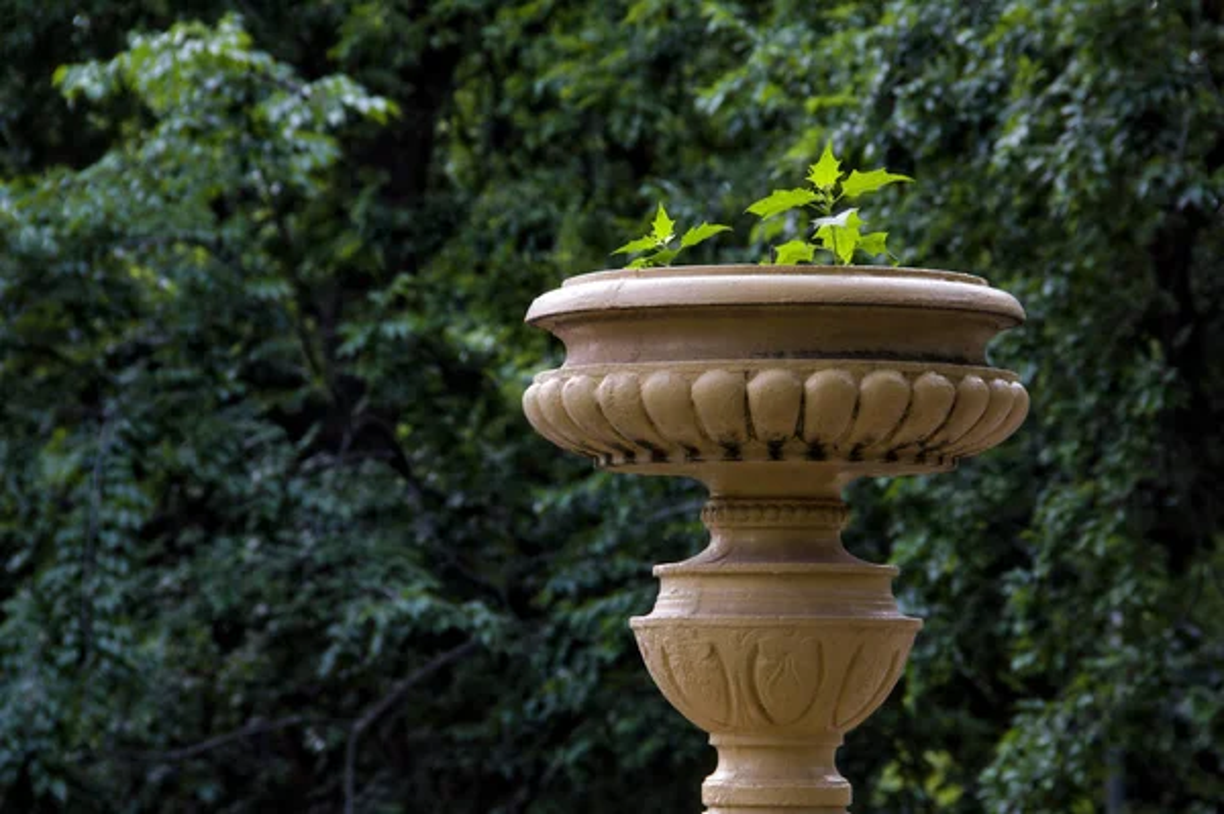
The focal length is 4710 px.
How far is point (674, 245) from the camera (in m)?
7.891
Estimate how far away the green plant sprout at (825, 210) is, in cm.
785.5
